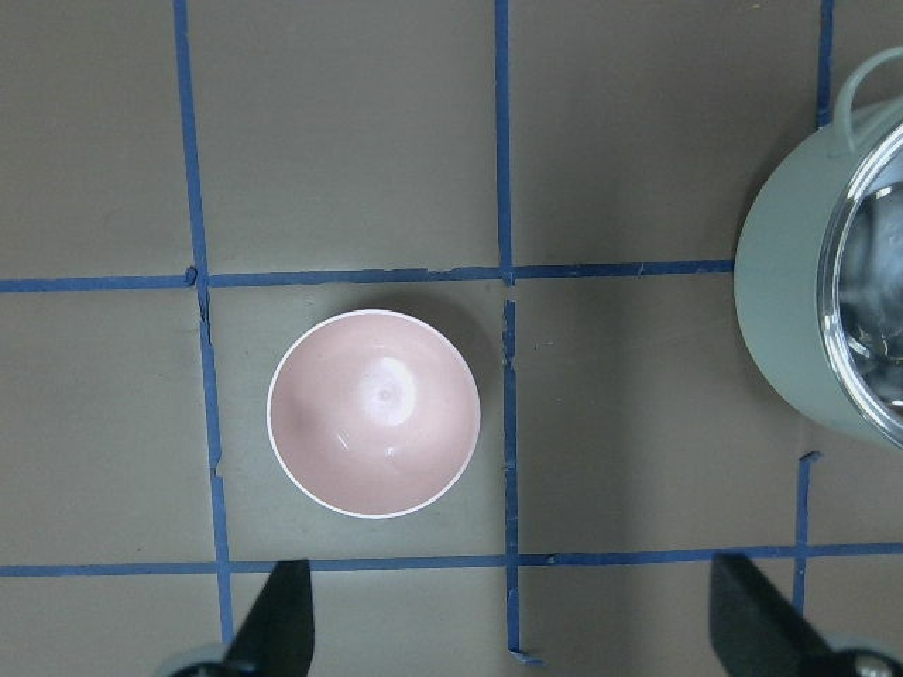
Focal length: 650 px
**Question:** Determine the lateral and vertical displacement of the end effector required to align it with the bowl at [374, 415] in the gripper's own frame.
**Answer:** left 3.1 inches, then down 1.7 inches

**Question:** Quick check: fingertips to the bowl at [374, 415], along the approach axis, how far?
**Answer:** approximately 14.1 inches

